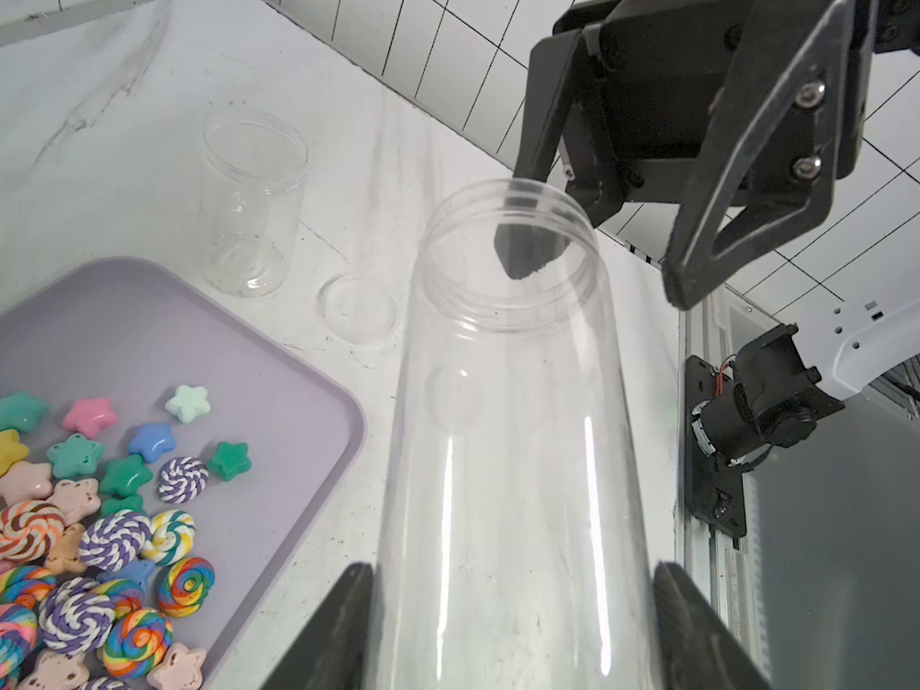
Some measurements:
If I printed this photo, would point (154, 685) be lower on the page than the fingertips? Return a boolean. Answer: true
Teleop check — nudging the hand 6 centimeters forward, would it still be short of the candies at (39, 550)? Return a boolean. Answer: true
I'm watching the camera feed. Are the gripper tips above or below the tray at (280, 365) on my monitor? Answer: below
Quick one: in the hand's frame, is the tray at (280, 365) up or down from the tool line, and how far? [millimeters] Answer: down 108 millimeters
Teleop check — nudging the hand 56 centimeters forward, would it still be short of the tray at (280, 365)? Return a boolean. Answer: false
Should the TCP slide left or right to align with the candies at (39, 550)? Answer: left
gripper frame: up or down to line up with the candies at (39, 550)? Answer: down
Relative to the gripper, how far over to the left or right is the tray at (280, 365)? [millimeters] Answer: left 169 millimeters
